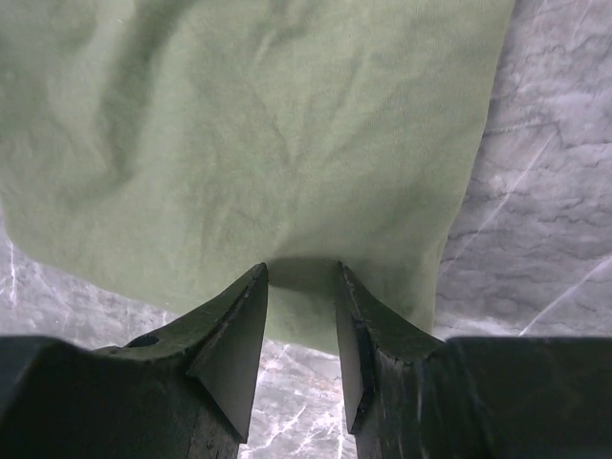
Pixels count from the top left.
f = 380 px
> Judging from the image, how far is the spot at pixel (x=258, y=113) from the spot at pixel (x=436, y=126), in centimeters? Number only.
6.3
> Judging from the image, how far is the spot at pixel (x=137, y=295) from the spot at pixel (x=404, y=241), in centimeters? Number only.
13.9
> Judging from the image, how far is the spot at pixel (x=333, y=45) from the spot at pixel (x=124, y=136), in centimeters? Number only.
9.9
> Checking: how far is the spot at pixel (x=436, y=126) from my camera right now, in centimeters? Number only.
12.2
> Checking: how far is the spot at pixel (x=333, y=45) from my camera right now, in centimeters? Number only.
12.3
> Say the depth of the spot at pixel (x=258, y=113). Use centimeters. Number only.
13.9
